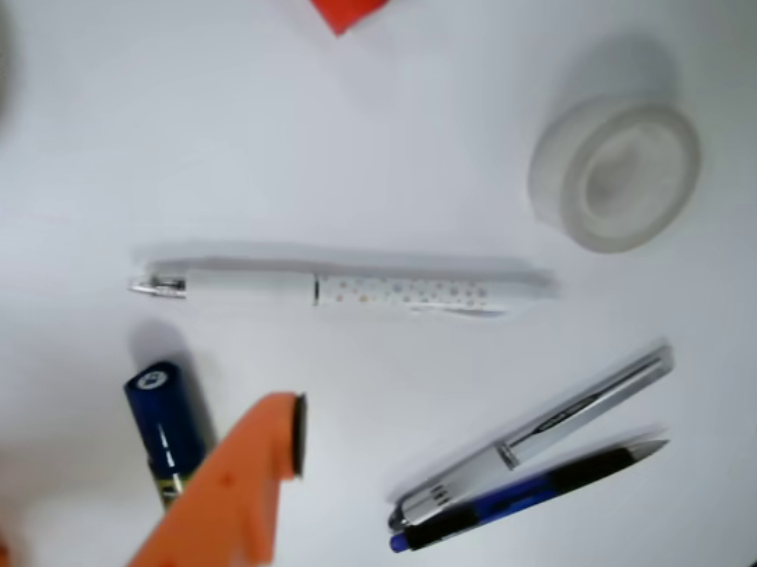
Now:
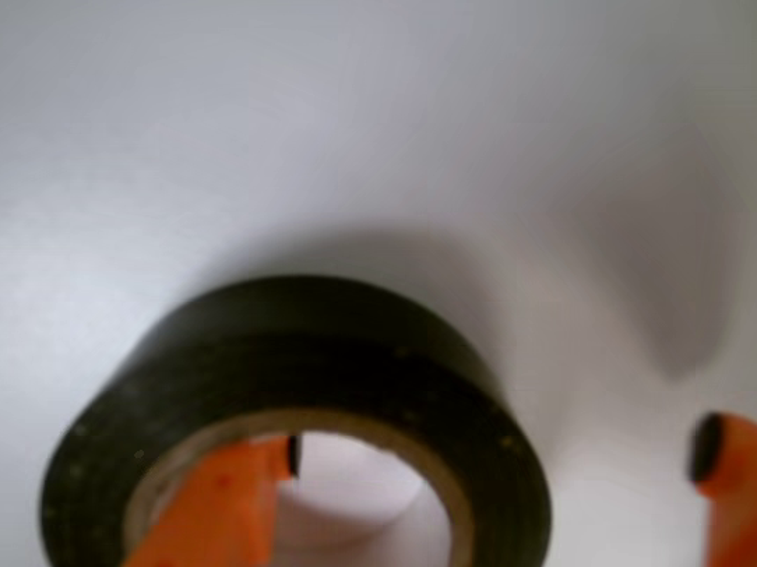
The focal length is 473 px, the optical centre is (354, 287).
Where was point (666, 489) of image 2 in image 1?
[93, 150]
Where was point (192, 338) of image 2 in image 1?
out of view
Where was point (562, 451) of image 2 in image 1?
[10, 98]
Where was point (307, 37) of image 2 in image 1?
out of view
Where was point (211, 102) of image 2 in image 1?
out of view
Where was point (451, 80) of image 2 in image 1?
out of view
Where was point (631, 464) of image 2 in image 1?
[62, 121]
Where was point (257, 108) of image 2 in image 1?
out of view
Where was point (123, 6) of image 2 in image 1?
out of view
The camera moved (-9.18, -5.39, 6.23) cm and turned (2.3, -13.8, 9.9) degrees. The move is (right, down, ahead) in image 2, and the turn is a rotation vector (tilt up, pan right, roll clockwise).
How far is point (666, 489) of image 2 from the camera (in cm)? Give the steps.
Same point in image 1: (93, 150)
Lens distortion: small
With the camera's turn undone = (93, 150) rotated by (-2.3, 13.8, -9.9) degrees = (212, 215)
Parallax in x = 212 - 666 = -454 px
Pixels from centre = 212 - 354 = -142 px
Depth = (focal length * move right - pixels from centre * move ahead) / parallax = (473 * (-9.18) - (-142) * 6.23) / (-454) = (-4342.14 - (-884.66)) / (-454) = -3457.48 / (-454) = 7.6 cm
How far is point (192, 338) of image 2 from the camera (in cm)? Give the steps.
Same point in image 1: out of view, so can't triangulate
Estimated depth ≈ 5.1 cm
